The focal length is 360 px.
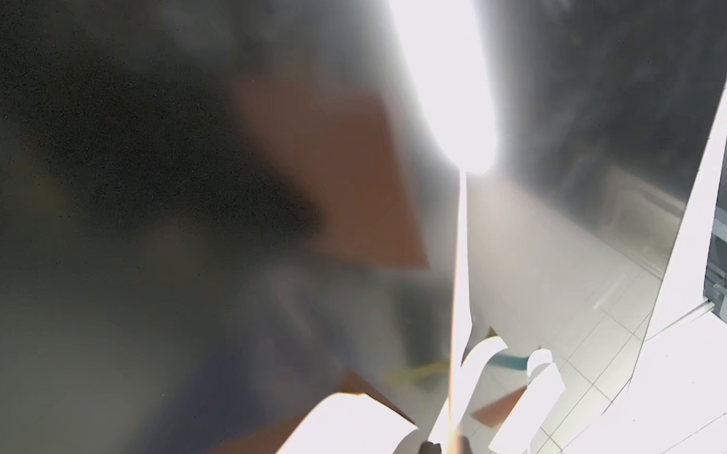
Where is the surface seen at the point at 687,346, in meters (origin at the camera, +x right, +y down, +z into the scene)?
(0.799, 0.275, 0.748)

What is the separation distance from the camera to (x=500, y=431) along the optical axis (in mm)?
282

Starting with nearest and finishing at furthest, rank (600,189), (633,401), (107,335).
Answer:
(107,335) < (600,189) < (633,401)

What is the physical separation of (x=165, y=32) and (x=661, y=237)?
27.5 centimetres

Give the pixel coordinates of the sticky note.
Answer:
(458, 316)

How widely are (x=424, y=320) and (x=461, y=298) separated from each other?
0.019m

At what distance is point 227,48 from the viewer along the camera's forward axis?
7.5cm

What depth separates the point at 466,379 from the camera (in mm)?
202

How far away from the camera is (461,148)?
4.32 inches

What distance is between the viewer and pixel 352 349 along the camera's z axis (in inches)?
5.63

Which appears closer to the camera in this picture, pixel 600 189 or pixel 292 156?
pixel 292 156

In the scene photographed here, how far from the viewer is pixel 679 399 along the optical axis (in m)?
0.697

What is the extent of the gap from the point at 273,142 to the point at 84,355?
6.7cm

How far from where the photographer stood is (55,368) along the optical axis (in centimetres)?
9.6

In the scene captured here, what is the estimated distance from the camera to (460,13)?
8.8cm

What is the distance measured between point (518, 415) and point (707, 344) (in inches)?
32.78

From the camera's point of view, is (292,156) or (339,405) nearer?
(292,156)

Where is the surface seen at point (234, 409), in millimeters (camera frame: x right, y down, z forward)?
(-44, 61, 133)
